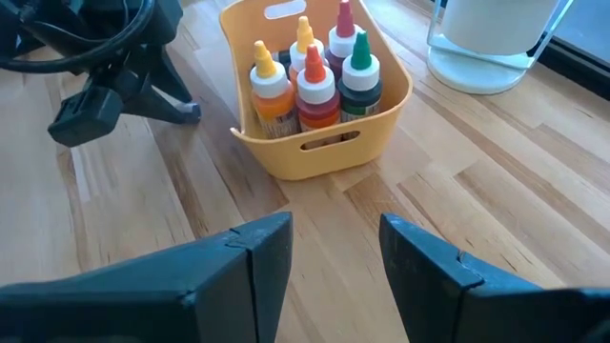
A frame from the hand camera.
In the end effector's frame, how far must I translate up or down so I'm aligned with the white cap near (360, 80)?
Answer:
up: 0.040 meters
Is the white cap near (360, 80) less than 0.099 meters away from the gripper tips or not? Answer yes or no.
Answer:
no
